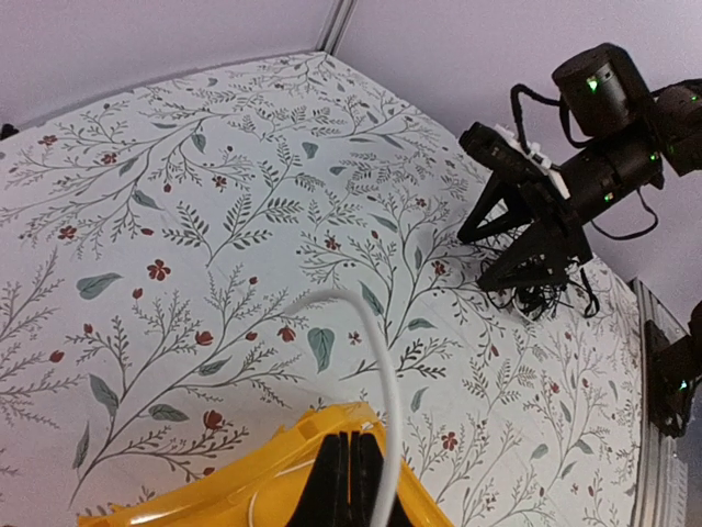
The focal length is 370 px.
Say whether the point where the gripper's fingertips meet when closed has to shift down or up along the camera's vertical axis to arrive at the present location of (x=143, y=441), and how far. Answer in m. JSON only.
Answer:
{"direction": "down", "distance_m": 0.049}

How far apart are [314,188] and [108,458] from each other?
0.281m

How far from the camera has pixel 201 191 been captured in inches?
11.68

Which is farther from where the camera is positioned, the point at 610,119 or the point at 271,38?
the point at 271,38

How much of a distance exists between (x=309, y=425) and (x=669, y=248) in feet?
2.260

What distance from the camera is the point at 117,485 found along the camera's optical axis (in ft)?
0.482

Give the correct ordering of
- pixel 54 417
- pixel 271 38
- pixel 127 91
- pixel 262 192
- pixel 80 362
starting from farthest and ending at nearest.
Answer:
pixel 271 38 → pixel 127 91 → pixel 262 192 → pixel 80 362 → pixel 54 417

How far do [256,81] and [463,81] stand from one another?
345 mm

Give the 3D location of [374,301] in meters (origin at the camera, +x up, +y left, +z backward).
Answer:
(-0.034, -0.021, -0.292)

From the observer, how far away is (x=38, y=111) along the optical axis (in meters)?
0.286

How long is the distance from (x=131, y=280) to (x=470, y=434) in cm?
26.4

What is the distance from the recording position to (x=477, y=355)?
11.71 inches

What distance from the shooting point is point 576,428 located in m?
0.283

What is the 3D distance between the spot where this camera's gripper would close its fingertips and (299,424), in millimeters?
51

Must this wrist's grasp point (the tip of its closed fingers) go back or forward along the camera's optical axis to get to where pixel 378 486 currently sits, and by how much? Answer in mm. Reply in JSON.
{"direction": "back", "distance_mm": 27}

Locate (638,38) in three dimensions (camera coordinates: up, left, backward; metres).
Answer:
(0.325, -0.432, -0.371)

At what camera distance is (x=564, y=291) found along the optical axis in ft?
1.347

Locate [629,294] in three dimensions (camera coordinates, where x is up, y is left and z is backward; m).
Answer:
(-0.060, -0.461, -0.493)

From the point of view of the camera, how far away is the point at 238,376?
0.708 ft

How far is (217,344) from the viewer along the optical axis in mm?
223

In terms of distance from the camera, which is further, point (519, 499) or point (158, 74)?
point (158, 74)

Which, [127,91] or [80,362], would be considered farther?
[127,91]

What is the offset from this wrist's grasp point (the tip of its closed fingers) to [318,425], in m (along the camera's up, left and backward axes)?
(-0.015, 0.012, -0.046)

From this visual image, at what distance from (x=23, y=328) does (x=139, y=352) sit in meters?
0.083

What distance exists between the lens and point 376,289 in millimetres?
302

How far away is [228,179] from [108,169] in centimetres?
11.1

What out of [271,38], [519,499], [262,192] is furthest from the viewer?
[271,38]
